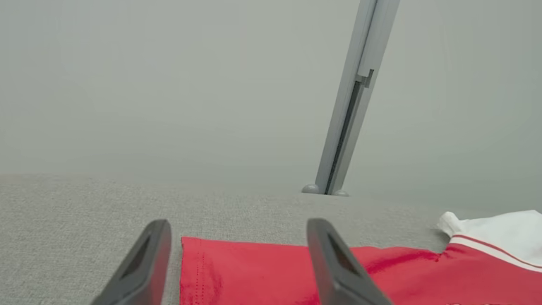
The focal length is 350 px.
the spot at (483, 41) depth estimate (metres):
0.719
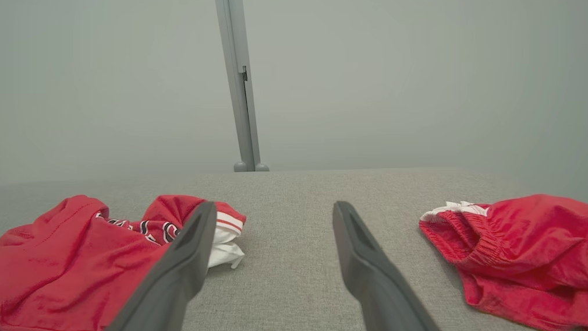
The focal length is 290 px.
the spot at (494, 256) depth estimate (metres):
0.246
